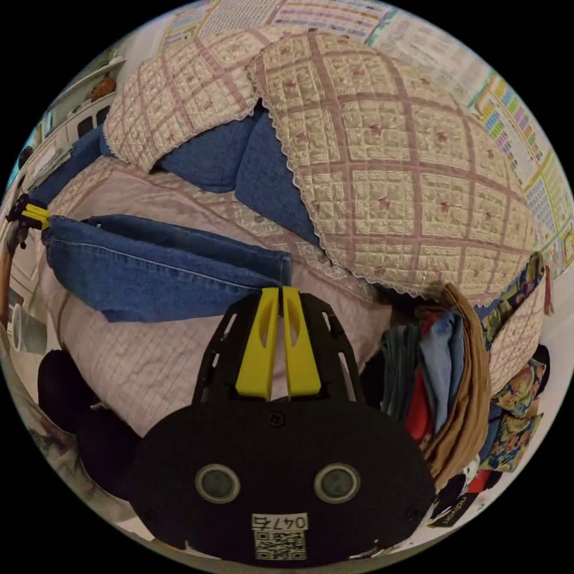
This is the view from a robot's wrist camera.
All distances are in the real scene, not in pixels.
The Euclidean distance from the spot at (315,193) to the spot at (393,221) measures 18.2 centimetres.
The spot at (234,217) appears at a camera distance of 45.0 centimetres.
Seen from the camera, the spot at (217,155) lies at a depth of 36.7 centimetres.
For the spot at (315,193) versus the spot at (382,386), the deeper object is the spot at (315,193).
